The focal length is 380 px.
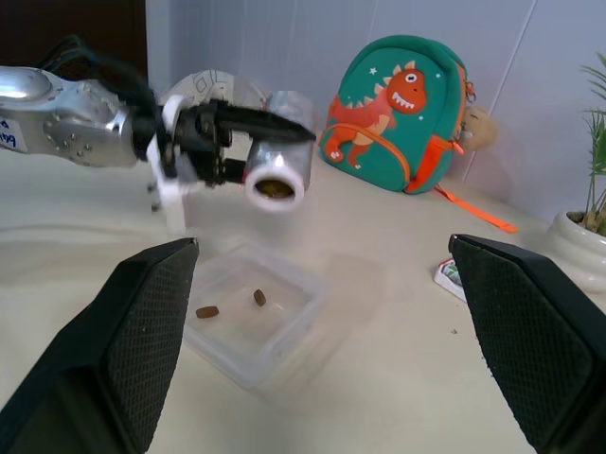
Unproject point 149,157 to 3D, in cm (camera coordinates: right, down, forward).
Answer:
(-11.1, -5.2, 27.7)

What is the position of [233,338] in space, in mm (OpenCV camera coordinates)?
(-54, 93, 311)

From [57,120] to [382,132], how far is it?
514mm

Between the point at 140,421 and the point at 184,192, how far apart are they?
0.236 meters

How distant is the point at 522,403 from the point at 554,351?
0.051ft

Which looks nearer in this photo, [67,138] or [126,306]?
[126,306]

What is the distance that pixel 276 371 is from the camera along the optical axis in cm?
29.1

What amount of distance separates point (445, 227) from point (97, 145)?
483mm

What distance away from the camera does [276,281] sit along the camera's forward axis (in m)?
0.383

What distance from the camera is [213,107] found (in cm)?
27.9

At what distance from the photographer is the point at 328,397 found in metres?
0.279

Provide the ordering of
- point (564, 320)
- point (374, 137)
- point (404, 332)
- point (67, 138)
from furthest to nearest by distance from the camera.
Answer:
point (374, 137)
point (404, 332)
point (67, 138)
point (564, 320)

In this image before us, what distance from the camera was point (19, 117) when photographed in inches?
10.48

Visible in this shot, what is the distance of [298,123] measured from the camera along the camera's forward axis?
0.291 metres

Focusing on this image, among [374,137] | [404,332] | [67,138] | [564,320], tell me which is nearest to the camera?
[564,320]

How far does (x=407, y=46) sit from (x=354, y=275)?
1.547 feet

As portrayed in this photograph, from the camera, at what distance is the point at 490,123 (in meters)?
0.629

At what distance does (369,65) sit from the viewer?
2.260 ft

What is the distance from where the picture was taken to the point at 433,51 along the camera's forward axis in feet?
2.107

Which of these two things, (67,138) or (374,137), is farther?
(374,137)

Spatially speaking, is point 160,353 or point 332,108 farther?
point 332,108

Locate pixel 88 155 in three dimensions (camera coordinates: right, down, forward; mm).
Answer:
(-165, -56, 291)

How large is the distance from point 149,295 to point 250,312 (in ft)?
0.908
